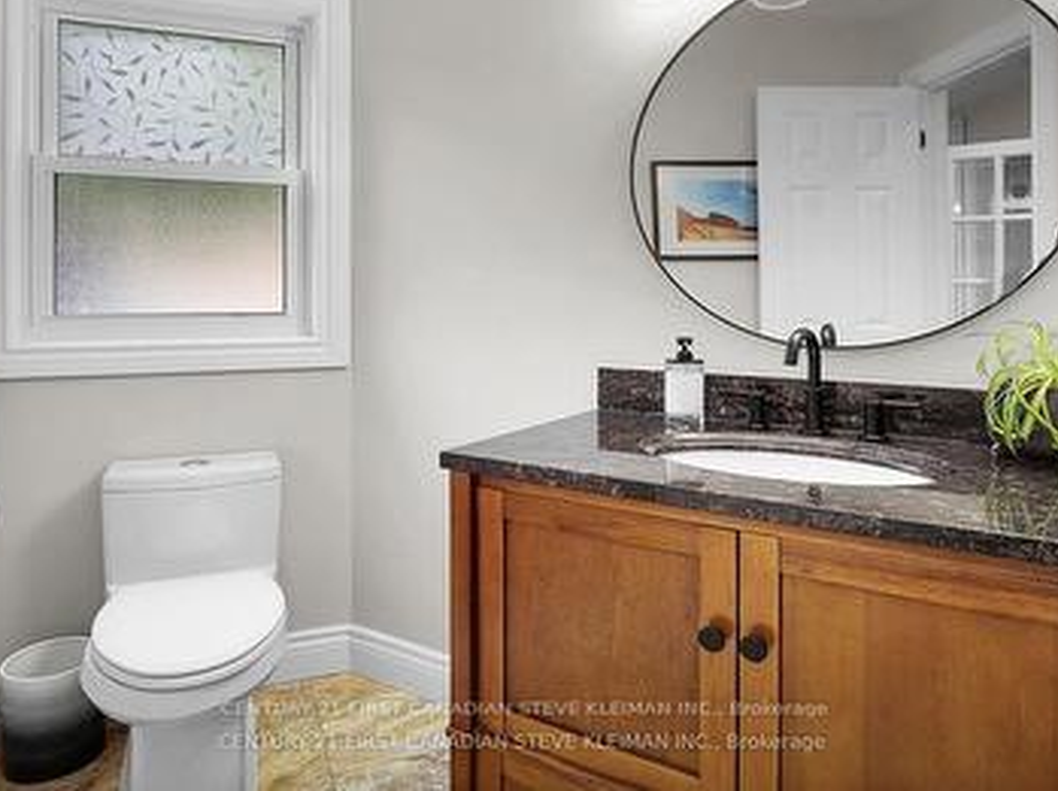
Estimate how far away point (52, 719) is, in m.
2.008
